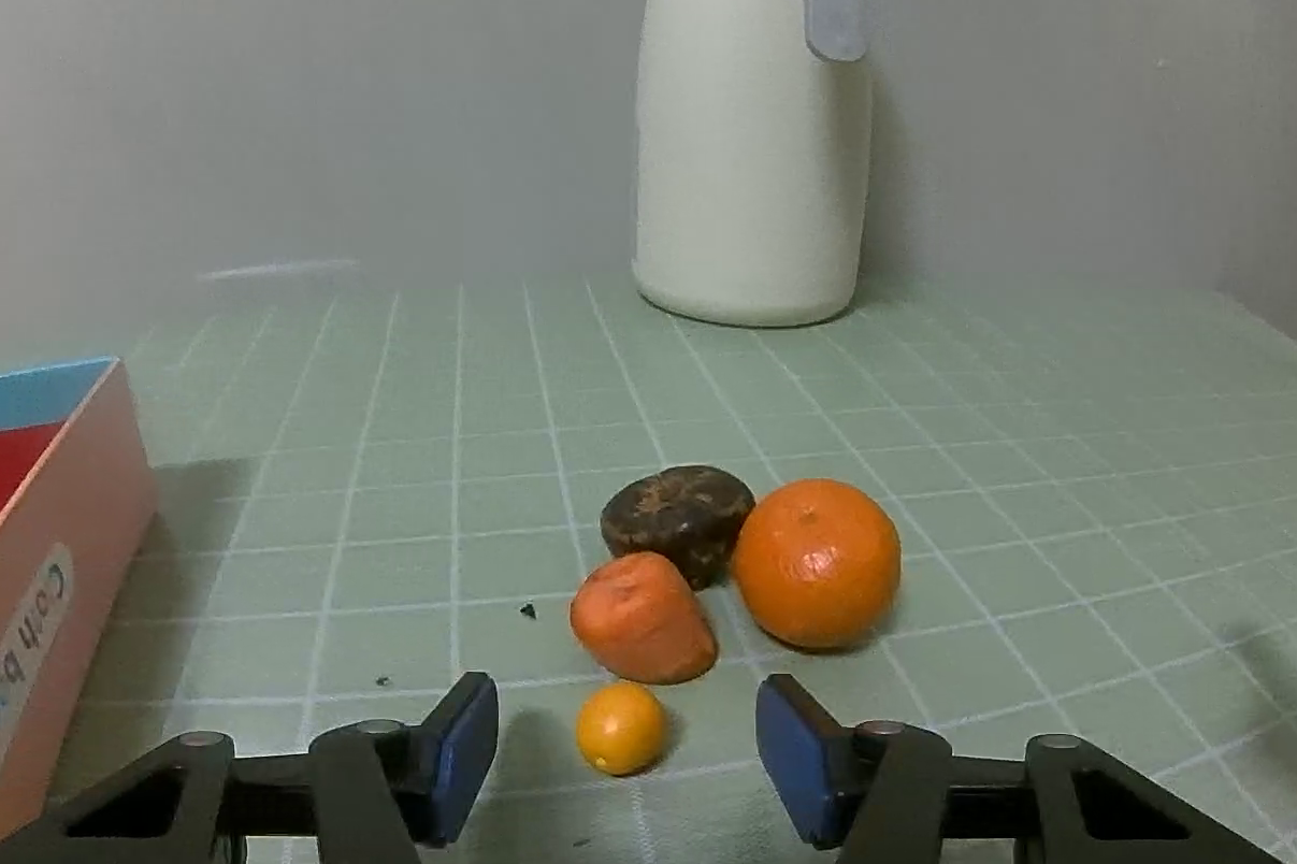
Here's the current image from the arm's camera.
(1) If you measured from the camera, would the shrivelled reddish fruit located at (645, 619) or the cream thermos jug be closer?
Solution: shrivelled reddish fruit
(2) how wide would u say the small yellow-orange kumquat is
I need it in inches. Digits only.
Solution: 0.8
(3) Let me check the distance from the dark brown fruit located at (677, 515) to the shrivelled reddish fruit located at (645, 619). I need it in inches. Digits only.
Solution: 1.4
